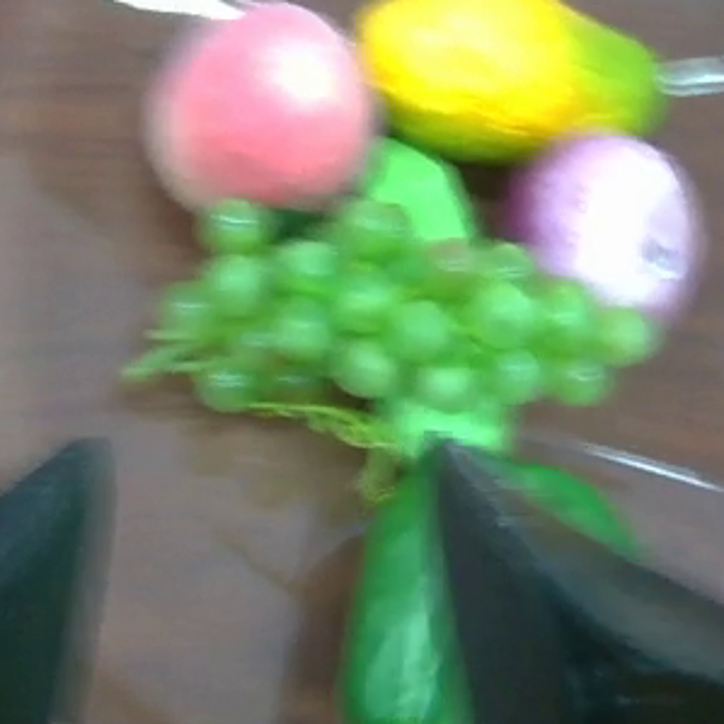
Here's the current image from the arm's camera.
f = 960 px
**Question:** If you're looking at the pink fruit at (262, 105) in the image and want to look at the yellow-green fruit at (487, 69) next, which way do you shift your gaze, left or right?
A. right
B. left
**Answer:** A

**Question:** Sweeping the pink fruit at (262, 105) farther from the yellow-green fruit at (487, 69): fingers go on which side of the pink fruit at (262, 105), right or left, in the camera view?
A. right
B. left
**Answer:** A

